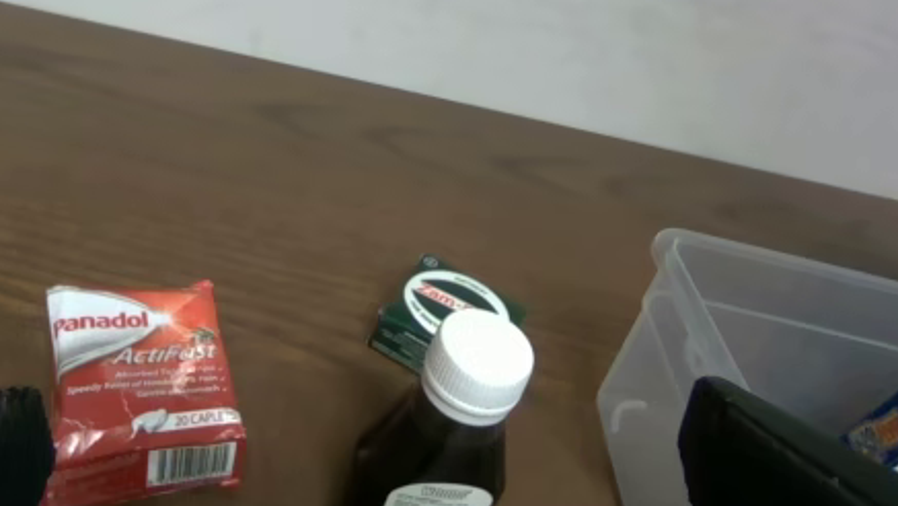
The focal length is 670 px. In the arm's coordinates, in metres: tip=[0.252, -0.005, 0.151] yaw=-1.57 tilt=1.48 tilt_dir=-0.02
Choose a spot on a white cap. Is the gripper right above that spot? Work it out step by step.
White cap: pixel (479, 360)
Going straight down, the gripper lands: below the image
Gap right in the image ≈ 0.053 m
Gap up in the image ≈ 0.074 m
Image right, in the arm's axes = (cos(yaw), sin(yaw)) = (cos(-1.57), sin(-1.57)) = (0.001, -1.000)
Image up, in the arm's axes = (-sin(yaw), cos(yaw)) = (1.000, 0.001)
Move = gap right · image right + gap up · image up = 0.053 · (0.001, -1.000) + 0.074 · (1.000, 0.001) = (0.074, -0.053) m
Target = tip + move = (0.252, -0.005) + (0.074, -0.053) = (0.326, -0.058) m
Distance to move = √(0.074² + (-0.053)²) = 0.091 m
Lined up (within 0.02 m)? 0.091 ≥ 0.02, so no
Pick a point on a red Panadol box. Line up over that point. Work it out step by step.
Red Panadol box: pixel (142, 385)
Going straight down, the gripper lands: below the image
Gap right in the image ≈ -0.046 m
Gap up in the image ≈ 0.107 m
Image right, in the arm's axes = (cos(yaw), sin(yaw)) = (cos(-1.57), sin(-1.57)) = (0.001, -1.000)
Image up, in the arm's axes = (-sin(yaw), cos(yaw)) = (1.000, 0.001)
Move = gap right · image right + gap up · image up = -0.046 · (0.001, -1.000) + 0.107 · (1.000, 0.001) = (0.107, 0.046) m
Target = tip + move = (0.252, -0.005) + (0.107, 0.046) = (0.359, 0.041) m
Distance to move = √(0.107² + 0.046²) = 0.116 m
Lined up to begin with (within 0.02 m)? 0.116 ≥ 0.02, so no
